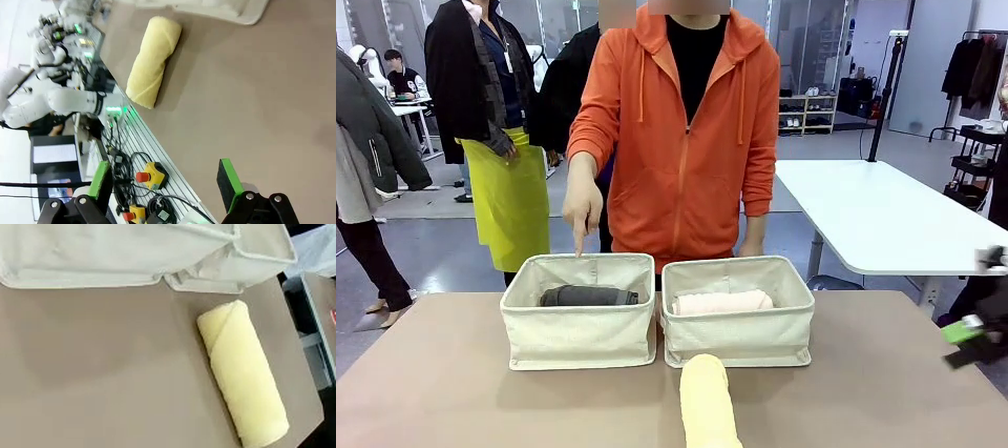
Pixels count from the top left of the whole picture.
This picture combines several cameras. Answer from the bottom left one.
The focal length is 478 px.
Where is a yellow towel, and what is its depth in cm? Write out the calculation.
Location: (243, 373)
Opposite edges: (217, 307), (268, 444)
Apparent size = sqrt((268 - 217)^2 + (444 - 307)^2) = 146 px
True size: about 20.8 cm
Depth = focal length * true size / apparent size = 478 * 20.8 / 146 = 68.1 cm
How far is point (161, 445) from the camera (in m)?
0.535
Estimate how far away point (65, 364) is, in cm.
43.5
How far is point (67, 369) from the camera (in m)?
0.437
